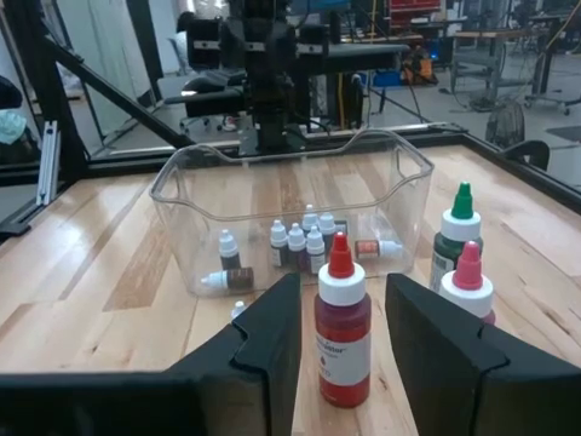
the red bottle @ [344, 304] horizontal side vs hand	right
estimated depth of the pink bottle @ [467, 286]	207 mm
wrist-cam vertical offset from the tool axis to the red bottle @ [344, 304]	down: 67 mm
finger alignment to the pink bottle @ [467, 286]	right: 75 mm, then down: 50 mm
